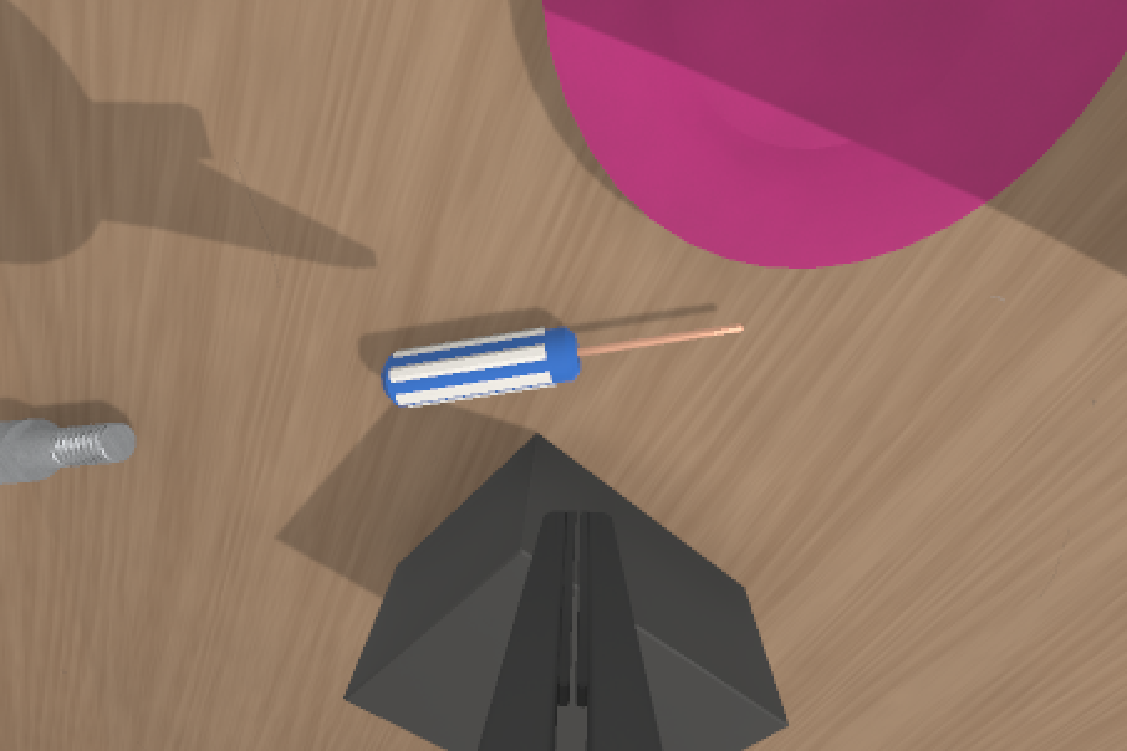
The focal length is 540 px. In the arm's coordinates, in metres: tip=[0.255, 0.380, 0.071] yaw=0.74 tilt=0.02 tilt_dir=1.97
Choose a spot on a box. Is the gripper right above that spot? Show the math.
Box: pixel (473, 608)
Spot straight below the gripper: (581, 355)
Error right in the picture ≈ -0.032 m
Error up in the picture ≈ -0.067 m
Picture right, in the arm's axes = (cos(yaw), sin(yaw)) = (cos(0.74), sin(0.74)) = (0.738, 0.674)
Picture up, in the arm's axes = (-sin(yaw), cos(yaw)) = (-0.674, 0.738)
Move = error right × picture right + error up × picture up = -0.032 × (0.738, 0.674) + (-0.067) × (-0.674, 0.738) = (0.022, -0.071) m
Target = tip + move = (0.255, 0.380) + (0.022, -0.071) = (0.277, 0.309) m
Distance to move = √(0.022² + (-0.071)²) = 0.074 m
Lined up (within 0.02 m)? 0.074 ≥ 0.02, so no
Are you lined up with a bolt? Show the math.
Bolt: pixel (43, 448)
Spot straight below the gripper: (581, 355)
Error right in the picture ≈ -0.204 m
Error up in the picture ≈ -0.043 m
Picture right, in the arm's axes = (cos(yaw), sin(yaw)) = (cos(0.74), sin(0.74)) = (0.738, 0.674)
Picture up, in the arm's axes = (-sin(yaw), cos(yaw)) = (-0.674, 0.738)
Move = error right × picture right + error up × picture up = -0.204 × (0.738, 0.674) + (-0.043) × (-0.674, 0.738) = (-0.122, -0.169) m
Target = tip + move = (0.255, 0.380) + (-0.122, -0.169) = (0.133, 0.211) m
Distance to move = √((-0.122)² + (-0.169)²) = 0.208 m
Lined up (within 0.02 m)? 0.208 ≥ 0.02, so no
